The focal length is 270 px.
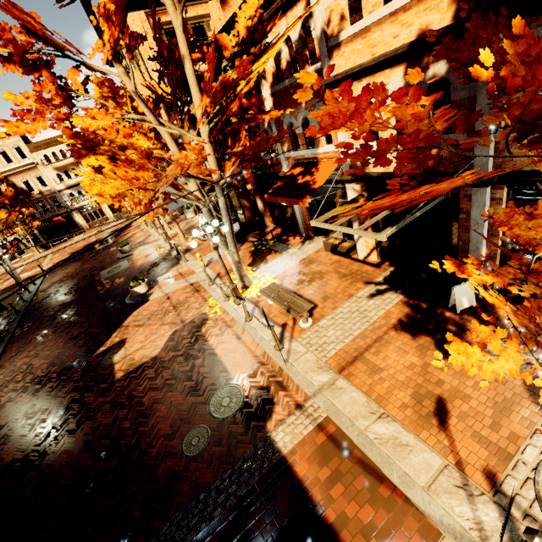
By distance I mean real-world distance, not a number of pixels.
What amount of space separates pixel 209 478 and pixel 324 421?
2718 mm

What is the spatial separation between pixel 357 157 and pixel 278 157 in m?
12.4

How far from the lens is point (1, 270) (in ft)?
112

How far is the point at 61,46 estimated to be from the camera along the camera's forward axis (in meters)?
7.75

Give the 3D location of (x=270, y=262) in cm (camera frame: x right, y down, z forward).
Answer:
(-2, -43, 1309)

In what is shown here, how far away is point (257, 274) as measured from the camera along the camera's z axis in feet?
40.5

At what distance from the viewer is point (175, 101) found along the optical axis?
878 cm

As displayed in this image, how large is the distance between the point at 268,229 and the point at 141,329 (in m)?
9.16

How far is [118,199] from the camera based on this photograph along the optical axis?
8.89 m

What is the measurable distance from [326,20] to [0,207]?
45640 mm

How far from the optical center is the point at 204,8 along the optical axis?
17.2 m

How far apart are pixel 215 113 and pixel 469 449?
625 inches

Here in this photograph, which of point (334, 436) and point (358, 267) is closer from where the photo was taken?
point (334, 436)

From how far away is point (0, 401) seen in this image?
411 inches

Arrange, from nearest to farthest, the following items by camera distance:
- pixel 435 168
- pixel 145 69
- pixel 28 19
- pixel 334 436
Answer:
pixel 435 168 < pixel 334 436 < pixel 28 19 < pixel 145 69

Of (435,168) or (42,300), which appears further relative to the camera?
(42,300)

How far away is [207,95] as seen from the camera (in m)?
5.75

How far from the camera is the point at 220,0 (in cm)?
1744

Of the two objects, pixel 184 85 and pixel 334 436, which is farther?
pixel 184 85

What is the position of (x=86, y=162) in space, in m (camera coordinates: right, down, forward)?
(-5.98, -3.54, 8.80)

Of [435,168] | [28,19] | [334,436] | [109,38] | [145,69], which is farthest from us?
[145,69]

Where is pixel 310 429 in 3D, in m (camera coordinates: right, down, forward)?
(0.86, 3.47, 5.93)

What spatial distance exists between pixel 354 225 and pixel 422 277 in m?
2.94
